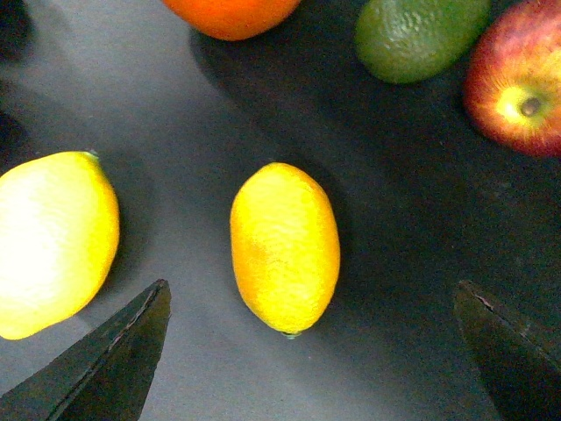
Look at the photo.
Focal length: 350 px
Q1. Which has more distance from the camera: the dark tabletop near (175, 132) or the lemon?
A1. the dark tabletop

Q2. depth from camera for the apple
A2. 6.3 in

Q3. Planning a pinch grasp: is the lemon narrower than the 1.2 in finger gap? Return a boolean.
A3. false

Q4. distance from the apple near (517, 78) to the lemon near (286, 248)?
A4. 5.2 in

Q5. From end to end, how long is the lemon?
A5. 3.2 in

